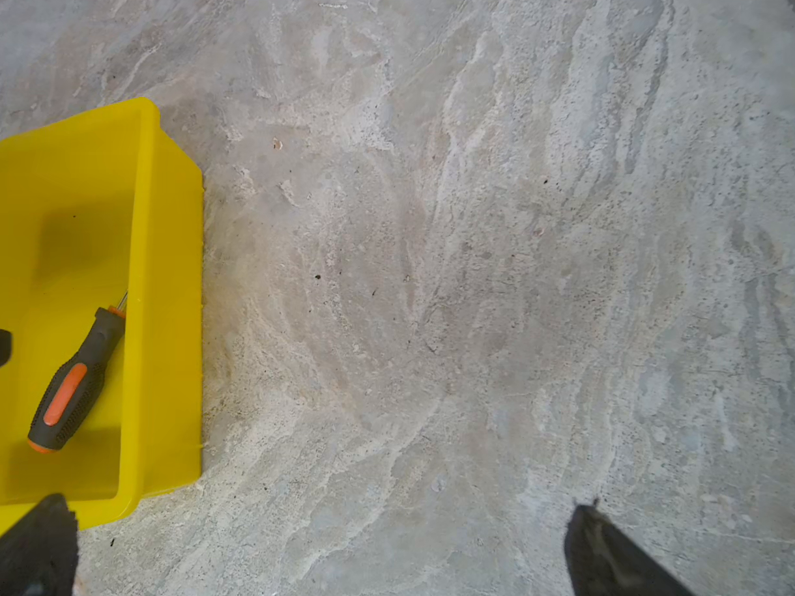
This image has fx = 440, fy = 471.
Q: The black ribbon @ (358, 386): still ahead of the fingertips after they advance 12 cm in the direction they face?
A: I'd need a view that shows the black ribbon, and this one doesn't.
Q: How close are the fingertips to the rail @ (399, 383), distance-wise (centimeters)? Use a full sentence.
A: I don't see any rail in this image.
